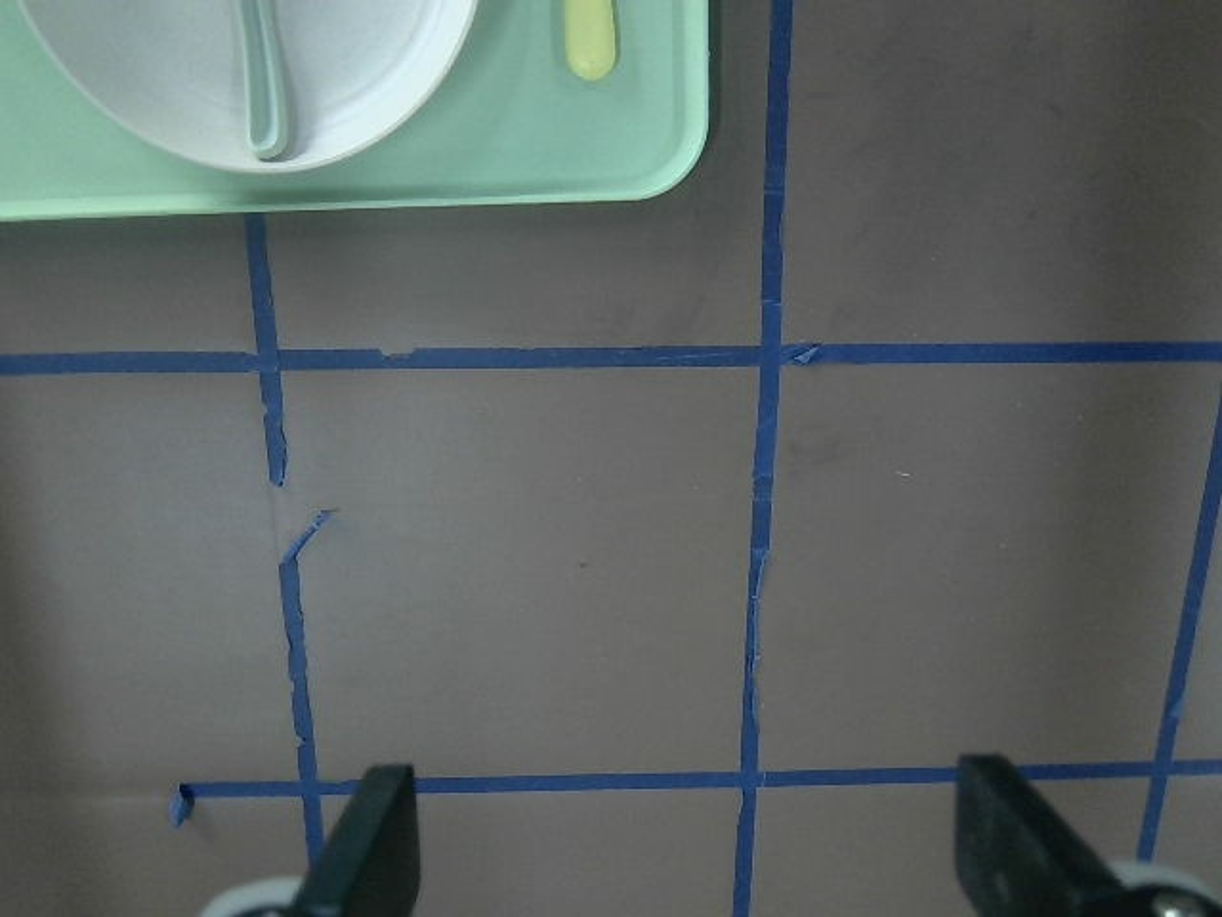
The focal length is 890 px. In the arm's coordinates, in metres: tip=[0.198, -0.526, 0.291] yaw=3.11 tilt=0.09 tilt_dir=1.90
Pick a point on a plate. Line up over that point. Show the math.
Plate: at (115, 58)
Spot straight below the gripper: (623, 466)
Gap right in the picture ≈ -0.219 m
Gap up in the picture ≈ 0.193 m
Picture right, in the arm's axes = (cos(yaw), sin(yaw)) = (cos(3.11), sin(3.11)) = (-1.000, 0.032)
Picture up, in the arm's axes = (-sin(yaw), cos(yaw)) = (-0.032, -1.000)
Move = gap right × picture right + gap up × picture up = -0.219 × (-1.000, 0.032) + 0.193 × (-0.032, -1.000) = (0.213, -0.200) m
Goal = tip + move = (0.198, -0.526) + (0.213, -0.200) = (0.411, -0.726) m
Distance to move = √(0.213² + (-0.200)²) = 0.292 m
Already lined up (within 0.02 m)? 0.292 ≥ 0.02, so no
